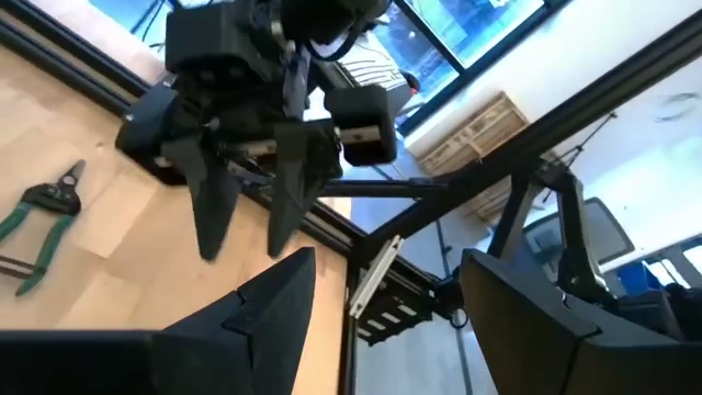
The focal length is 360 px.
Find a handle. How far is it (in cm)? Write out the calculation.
Pixel: (61, 225)
Endpoints: (24, 293), (66, 216)
Span in the image = √((66 − 24)² + (293 − 216)²) = 88 px
Real span ≈ 8.3 cm
Distance = focal length × real span / span in the image = 360 × 8.3 / 88 = 34.0 cm
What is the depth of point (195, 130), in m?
0.23
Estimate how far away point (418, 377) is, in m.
1.90
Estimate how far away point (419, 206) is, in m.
0.57
